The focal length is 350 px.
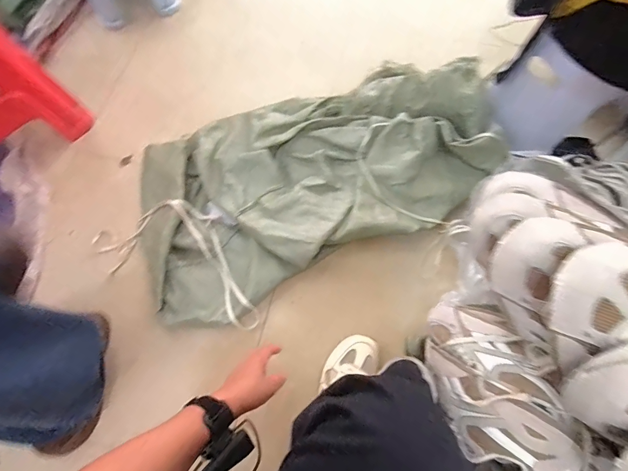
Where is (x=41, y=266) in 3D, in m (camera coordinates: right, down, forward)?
(-0.583, 0.065, 0.756)

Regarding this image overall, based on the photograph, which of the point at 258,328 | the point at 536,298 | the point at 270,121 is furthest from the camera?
the point at 270,121

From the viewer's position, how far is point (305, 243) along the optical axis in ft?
2.385

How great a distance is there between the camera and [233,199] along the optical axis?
77.0cm

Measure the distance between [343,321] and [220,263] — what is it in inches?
11.46

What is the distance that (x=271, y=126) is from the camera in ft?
2.689

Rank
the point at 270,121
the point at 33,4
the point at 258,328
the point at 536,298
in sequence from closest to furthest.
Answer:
the point at 536,298
the point at 258,328
the point at 270,121
the point at 33,4

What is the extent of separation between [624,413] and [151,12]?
1.321 meters

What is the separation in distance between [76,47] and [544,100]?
4.032 feet

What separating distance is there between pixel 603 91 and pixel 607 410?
0.615 meters

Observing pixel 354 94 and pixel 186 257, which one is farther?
pixel 354 94

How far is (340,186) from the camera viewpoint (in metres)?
0.810

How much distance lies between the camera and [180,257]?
0.753 meters

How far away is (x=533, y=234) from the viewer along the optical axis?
14.61 inches

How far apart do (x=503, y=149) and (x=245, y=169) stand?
0.557 m

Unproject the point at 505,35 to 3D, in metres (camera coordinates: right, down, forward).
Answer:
(0.582, -0.608, 1.075)

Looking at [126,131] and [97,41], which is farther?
[97,41]

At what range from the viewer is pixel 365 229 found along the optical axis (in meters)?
0.748

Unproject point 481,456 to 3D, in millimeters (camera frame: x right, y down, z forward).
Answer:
(197, 260, 416)

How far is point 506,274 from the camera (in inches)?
15.44

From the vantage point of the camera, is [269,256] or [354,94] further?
[354,94]

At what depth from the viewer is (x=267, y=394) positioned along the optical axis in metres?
0.490
